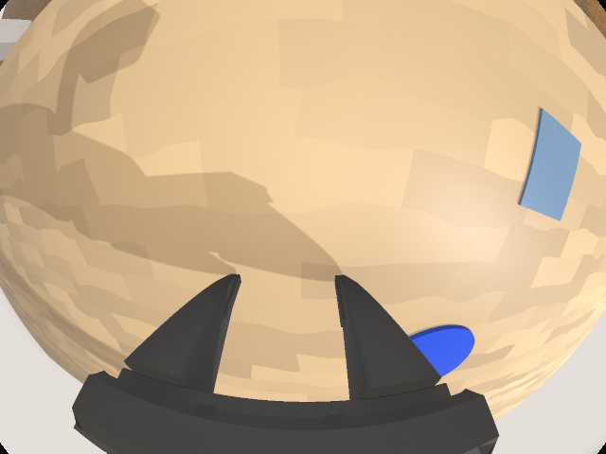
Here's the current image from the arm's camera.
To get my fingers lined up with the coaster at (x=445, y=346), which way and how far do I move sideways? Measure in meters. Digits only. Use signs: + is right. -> 0.116
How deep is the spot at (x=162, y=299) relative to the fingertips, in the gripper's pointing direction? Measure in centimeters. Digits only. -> 0.6
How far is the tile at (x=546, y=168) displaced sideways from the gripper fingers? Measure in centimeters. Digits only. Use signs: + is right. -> 14.9
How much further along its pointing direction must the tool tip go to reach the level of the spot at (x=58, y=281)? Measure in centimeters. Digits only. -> 1.4
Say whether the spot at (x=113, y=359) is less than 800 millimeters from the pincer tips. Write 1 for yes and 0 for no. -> 1
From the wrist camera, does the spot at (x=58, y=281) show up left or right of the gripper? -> left
